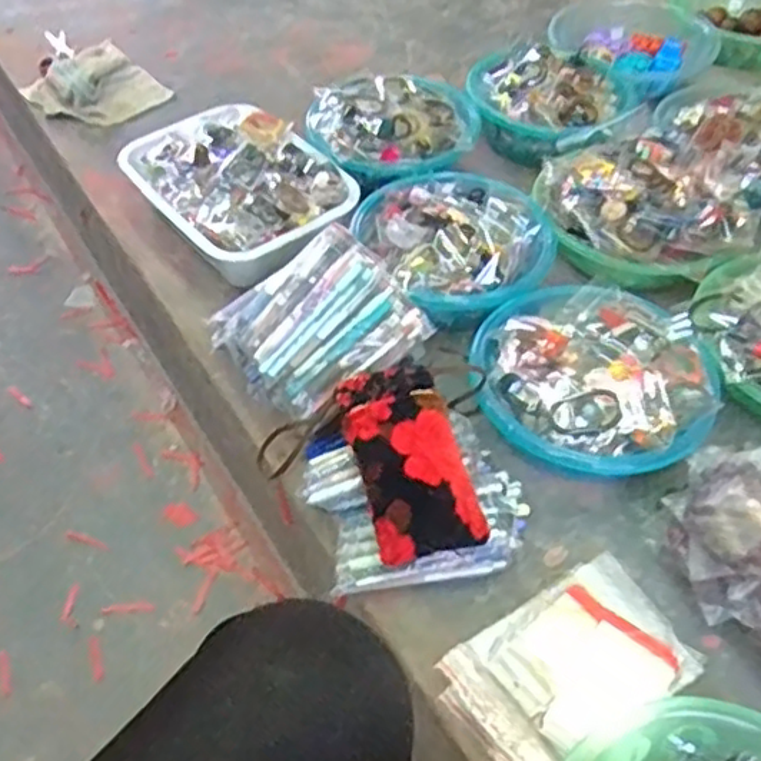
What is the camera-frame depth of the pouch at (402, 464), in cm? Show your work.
Edge pixels: (378, 371), (436, 553)
True span parallel to the image plane ≈ 16.8 cm
Span in the image = sqrt((436 - 378)^2 + (553 - 371)^2) = 191 px
Focal length ≈ 810 px
Distance = focal length * true span / span in the image = 810 * 16.8 / 191 = 71.2 cm
